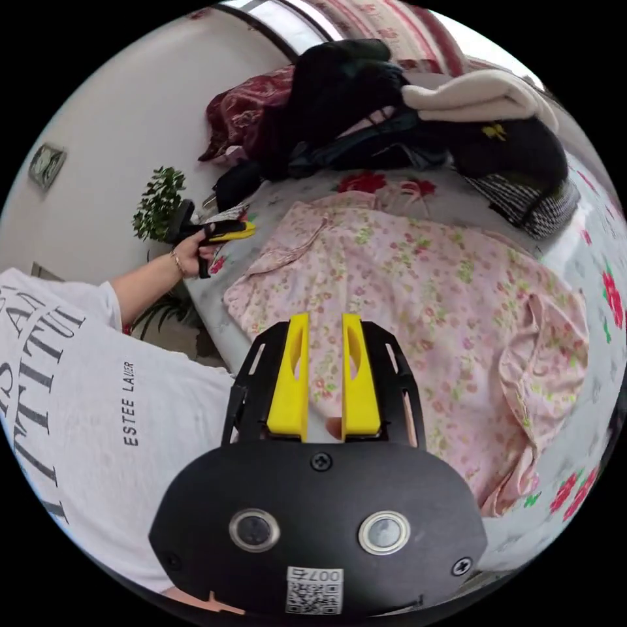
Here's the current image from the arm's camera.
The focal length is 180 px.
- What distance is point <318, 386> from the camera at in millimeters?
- roughly 266 mm
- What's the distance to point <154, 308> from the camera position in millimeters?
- roughly 990 mm
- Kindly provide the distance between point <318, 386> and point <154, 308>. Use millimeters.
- roughly 1360 mm
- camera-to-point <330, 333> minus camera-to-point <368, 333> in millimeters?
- roughly 204 mm
